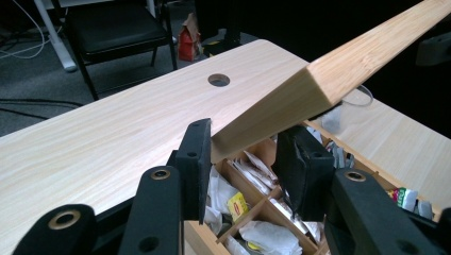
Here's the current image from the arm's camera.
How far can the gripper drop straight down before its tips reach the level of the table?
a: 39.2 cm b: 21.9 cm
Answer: b
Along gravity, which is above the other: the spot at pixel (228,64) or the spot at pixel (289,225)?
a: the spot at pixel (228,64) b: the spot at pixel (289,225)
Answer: b
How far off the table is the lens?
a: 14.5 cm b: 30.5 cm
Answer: b
